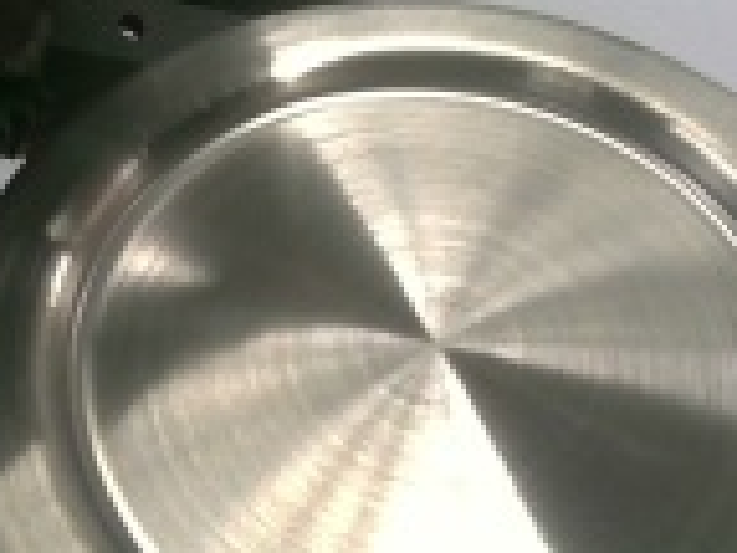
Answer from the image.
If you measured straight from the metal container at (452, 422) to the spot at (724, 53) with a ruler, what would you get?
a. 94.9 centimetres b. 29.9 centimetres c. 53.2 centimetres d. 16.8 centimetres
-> b. 29.9 centimetres
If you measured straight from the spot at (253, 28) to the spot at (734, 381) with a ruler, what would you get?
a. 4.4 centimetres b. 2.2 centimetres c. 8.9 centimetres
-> a. 4.4 centimetres
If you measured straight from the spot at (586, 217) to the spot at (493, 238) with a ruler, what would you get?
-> 0.7 centimetres
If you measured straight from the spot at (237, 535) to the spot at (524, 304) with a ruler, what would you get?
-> 2.5 centimetres
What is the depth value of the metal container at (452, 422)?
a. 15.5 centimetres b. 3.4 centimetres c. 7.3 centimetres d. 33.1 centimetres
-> c. 7.3 centimetres
